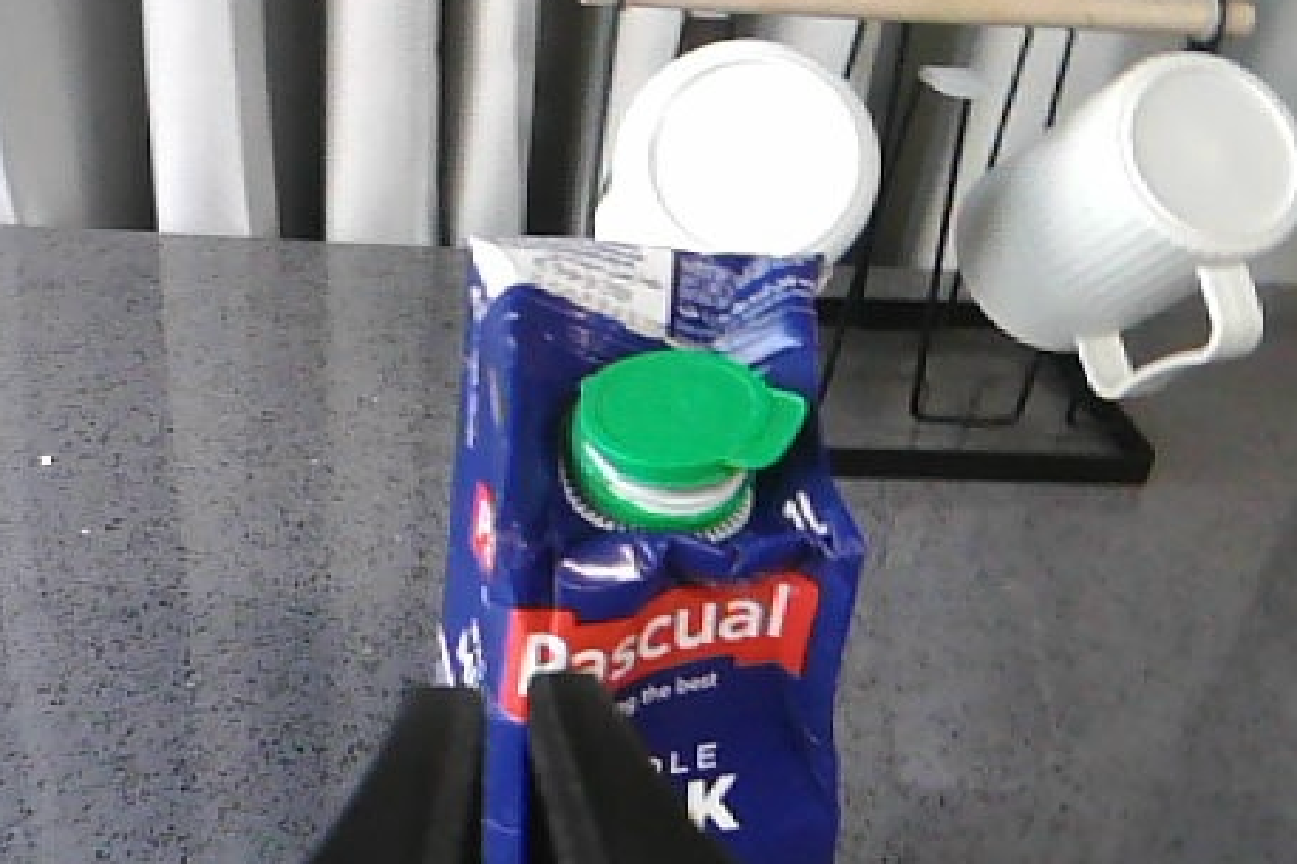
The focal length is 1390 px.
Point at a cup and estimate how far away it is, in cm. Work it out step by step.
Pixel: (1173, 179)
Opposite edges: (1068, 120), (1240, 352)
Size in the image = sqrt((1240 - 1068)^2 + (352 - 120)^2) = 289 px
Real size: about 9.6 cm
Depth = focal length * real size / size in the image = 1390 * 9.6 / 289 = 46.2 cm
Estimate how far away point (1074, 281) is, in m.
0.493
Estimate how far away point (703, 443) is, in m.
0.207
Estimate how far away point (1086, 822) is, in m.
0.402
